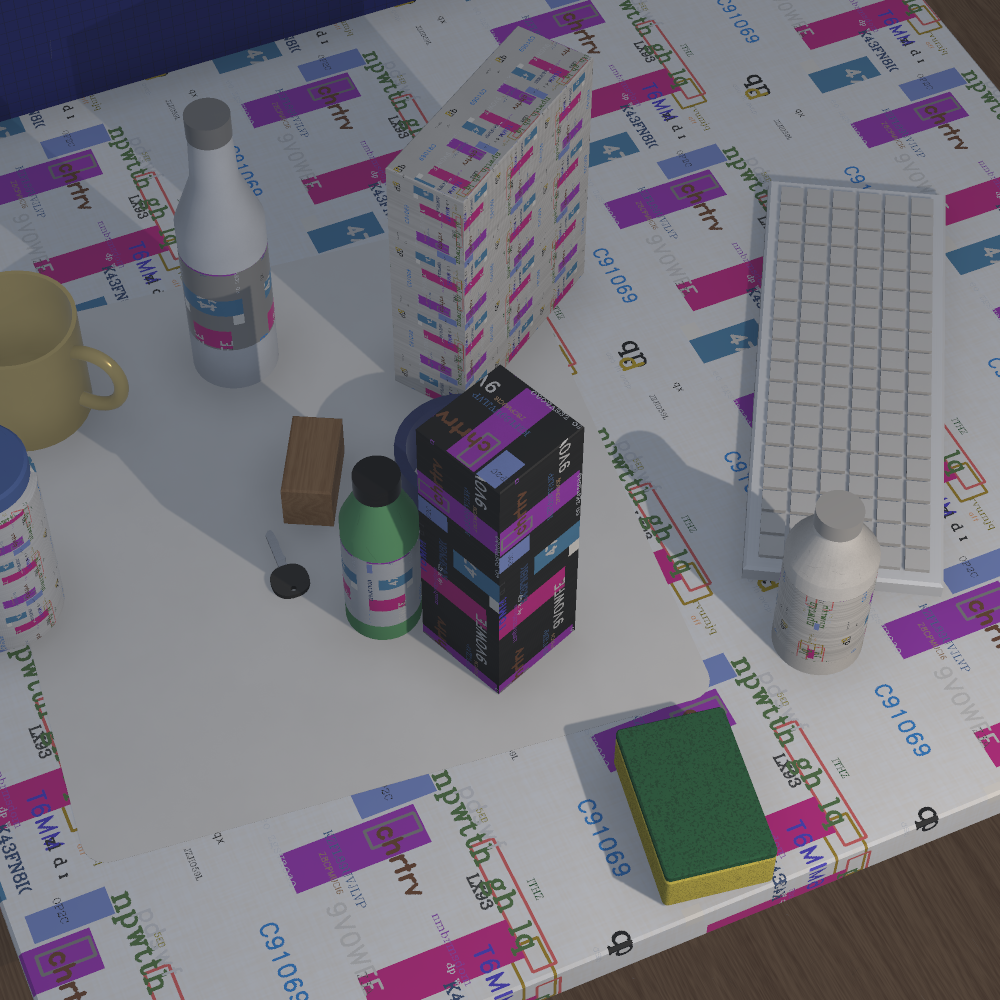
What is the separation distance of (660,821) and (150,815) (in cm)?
31.2

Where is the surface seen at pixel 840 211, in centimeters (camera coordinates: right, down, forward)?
(24.8, -21.0, 181.3)

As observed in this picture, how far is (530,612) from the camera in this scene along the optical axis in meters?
1.54

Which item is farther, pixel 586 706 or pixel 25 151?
pixel 25 151

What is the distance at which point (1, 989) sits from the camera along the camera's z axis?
2.42 meters

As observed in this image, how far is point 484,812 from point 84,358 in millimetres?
411

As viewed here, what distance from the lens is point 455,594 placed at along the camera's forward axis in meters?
1.53

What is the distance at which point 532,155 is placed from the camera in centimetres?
161.5

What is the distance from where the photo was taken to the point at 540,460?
1.43m

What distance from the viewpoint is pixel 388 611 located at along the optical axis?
1.57 metres

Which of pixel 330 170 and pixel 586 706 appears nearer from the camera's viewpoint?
pixel 586 706

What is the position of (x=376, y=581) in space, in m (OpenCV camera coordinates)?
(-0.077, 0.051, 1.549)

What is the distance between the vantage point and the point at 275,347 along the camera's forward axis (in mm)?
1730

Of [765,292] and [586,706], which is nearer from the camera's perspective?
[586,706]

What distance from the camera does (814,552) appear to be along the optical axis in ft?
4.95

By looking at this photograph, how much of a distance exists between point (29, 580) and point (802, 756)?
493 mm

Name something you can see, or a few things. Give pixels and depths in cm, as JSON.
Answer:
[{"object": "sponge", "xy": [694, 806], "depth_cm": 148.4}, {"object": "key", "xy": [286, 573], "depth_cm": 162.7}]

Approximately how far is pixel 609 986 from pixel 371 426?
910mm
